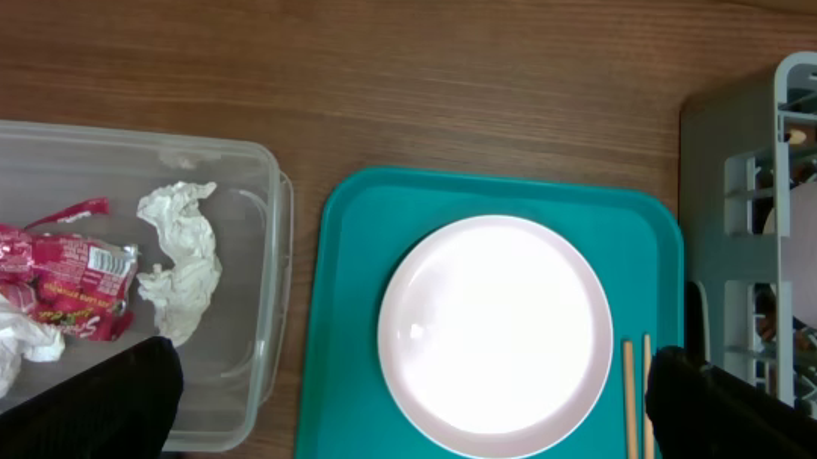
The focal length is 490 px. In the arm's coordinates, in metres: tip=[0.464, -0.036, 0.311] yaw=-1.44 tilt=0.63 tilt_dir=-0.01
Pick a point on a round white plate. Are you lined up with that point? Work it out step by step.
Round white plate: pixel (493, 324)
Spot straight below the gripper: (375, 295)
Error right in the image ≈ 0.097 m
Error up in the image ≈ -0.024 m
Image right, in the arm's axes = (cos(yaw), sin(yaw)) = (cos(-1.44), sin(-1.44)) = (0.130, -0.991)
Image up, in the arm's axes = (-sin(yaw), cos(yaw)) = (0.991, 0.130)
Move = error right * image right + error up * image up = 0.097 * (0.130, -0.991) + (-0.024) * (0.991, 0.130) = (-0.011, -0.099) m
Goal = tip + move = (0.464, -0.036) + (-0.011, -0.099) = (0.453, -0.135) m
Length of the move = sqrt((-0.011)^2 + (-0.099)^2) = 0.100 m
Lined up (within 0.02 m)? 0.100 >= 0.02, so no
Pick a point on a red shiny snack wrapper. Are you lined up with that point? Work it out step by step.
Red shiny snack wrapper: pixel (59, 273)
Spot straight below the gripper: (375, 295)
Error right in the image ≈ -0.238 m
Error up in the image ≈ 0.015 m
Image right, in the arm's axes = (cos(yaw), sin(yaw)) = (cos(-1.44), sin(-1.44)) = (0.130, -0.991)
Image up, in the arm's axes = (-sin(yaw), cos(yaw)) = (0.991, 0.130)
Move = error right * image right + error up * image up = -0.238 * (0.130, -0.991) + 0.015 * (0.991, 0.130) = (-0.016, 0.238) m
Goal = tip + move = (0.464, -0.036) + (-0.016, 0.238) = (0.448, 0.202) m
Length of the move = sqrt((-0.016)^2 + 0.238^2) = 0.239 m
Lined up (within 0.02 m)? 0.239 >= 0.02, so no
